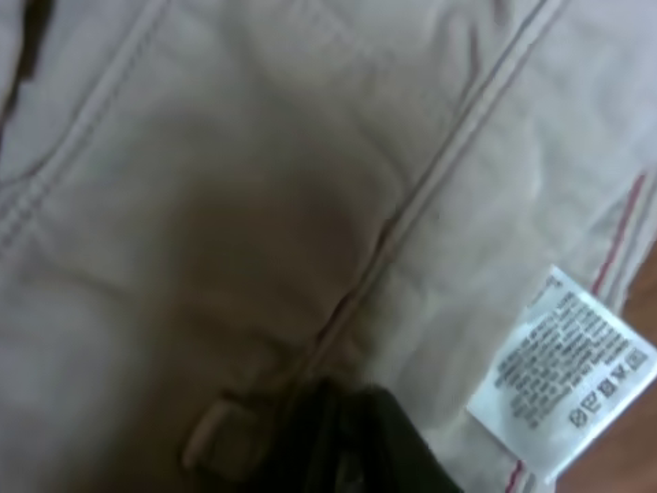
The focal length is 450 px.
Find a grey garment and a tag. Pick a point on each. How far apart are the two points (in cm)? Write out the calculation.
Grey garment: pixel (304, 177), depth ~ 10.3 cm
Tag: pixel (575, 367), depth ~ 11.4 cm
Difference across the image ~ 8.3 cm
Depth difference = 11.4 - 10.3 = 1.1 cm
Distance = sqrt(difference across the image**2 + depth difference**2) = sqrt(8.3**2 + 1.1**2) = 8.4 cm
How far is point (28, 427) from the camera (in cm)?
9.4
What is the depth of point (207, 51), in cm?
9.7
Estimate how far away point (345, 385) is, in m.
0.104
